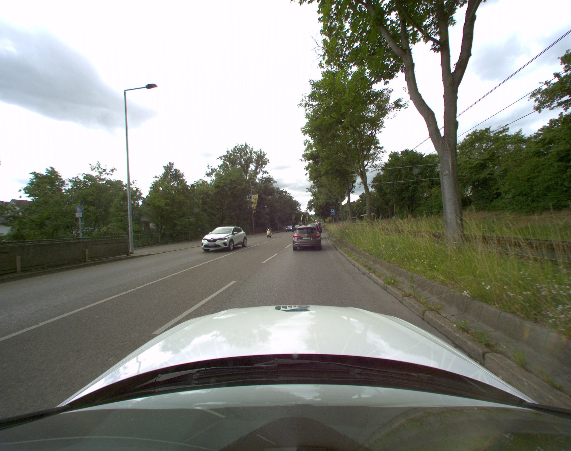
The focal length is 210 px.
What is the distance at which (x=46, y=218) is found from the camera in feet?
60.8

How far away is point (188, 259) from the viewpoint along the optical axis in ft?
33.6

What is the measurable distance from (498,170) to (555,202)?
20.5 ft

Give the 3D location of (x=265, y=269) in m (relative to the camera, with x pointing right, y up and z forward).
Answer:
(-0.84, -1.56, 7.50)

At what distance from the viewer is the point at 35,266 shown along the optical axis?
24.3 ft

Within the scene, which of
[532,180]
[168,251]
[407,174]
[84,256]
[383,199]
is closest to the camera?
[84,256]

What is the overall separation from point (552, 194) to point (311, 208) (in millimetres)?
47893

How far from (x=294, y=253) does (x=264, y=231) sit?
123 ft

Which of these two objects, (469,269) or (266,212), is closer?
(469,269)

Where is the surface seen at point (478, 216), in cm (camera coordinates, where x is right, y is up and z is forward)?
(1972, 84, 2226)

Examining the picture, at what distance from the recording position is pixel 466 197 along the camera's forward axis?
89.3 ft

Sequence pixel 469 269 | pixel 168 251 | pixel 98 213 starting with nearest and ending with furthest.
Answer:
pixel 469 269, pixel 168 251, pixel 98 213

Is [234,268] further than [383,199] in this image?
No

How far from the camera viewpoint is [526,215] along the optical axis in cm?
1721

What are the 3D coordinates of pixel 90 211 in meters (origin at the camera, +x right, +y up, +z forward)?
(-18.10, 1.11, 19.40)

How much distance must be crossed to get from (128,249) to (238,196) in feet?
89.7

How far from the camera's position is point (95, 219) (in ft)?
75.8

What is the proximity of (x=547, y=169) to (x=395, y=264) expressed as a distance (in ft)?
65.9

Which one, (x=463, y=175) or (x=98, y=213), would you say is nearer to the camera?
(x=98, y=213)

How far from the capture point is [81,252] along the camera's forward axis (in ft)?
29.5

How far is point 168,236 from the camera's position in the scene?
22610 mm

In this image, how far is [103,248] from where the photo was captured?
994 cm

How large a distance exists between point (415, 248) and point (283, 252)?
7.82m
